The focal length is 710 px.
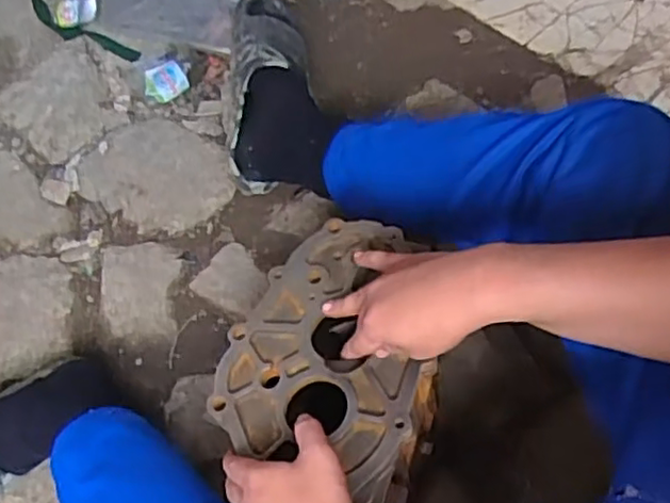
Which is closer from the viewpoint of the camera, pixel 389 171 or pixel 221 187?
pixel 389 171

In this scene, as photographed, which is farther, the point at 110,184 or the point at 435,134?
the point at 110,184

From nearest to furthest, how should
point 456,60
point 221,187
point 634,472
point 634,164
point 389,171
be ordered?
1. point 634,472
2. point 634,164
3. point 389,171
4. point 221,187
5. point 456,60

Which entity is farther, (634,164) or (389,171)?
(389,171)

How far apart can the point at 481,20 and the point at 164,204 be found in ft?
1.93

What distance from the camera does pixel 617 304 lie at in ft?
1.62

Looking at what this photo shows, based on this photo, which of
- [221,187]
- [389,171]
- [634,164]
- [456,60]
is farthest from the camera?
[456,60]

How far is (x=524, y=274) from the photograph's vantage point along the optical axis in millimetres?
509

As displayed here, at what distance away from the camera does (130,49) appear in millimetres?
1144

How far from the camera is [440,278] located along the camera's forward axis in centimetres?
53.6

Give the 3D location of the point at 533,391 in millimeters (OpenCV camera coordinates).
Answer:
(235, 166, 827)

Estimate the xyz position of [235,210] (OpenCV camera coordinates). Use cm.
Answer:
(-14.3, -5.8, 102.6)

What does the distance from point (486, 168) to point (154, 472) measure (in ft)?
1.50

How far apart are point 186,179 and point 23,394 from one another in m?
0.38

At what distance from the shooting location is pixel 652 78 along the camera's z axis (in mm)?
1107

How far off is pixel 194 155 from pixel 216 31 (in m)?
0.23

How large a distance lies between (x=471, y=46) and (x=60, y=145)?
655mm

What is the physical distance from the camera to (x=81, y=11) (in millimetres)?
1151

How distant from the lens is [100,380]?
888mm

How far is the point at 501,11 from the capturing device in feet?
3.87

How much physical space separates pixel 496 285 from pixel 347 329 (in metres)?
0.21

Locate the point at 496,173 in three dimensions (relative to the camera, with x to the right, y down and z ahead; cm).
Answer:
(17.0, -8.1, 75.3)

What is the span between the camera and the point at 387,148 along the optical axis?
0.83m
